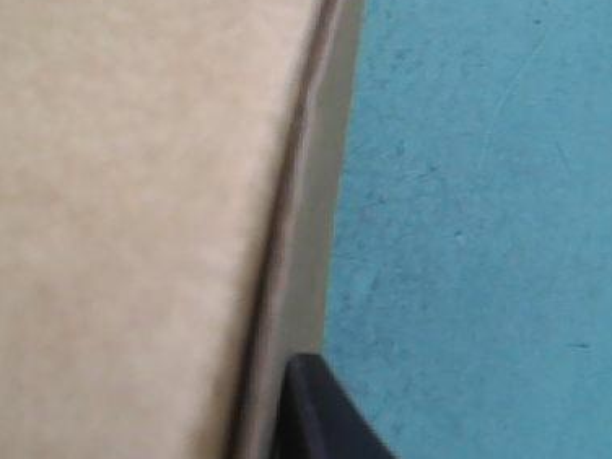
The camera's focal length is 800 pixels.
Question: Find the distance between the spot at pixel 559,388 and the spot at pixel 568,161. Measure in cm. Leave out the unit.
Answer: 7.6

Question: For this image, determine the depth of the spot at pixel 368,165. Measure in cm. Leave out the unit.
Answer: 27.7

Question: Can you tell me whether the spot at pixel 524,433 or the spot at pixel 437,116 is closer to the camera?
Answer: spot at pixel 524,433

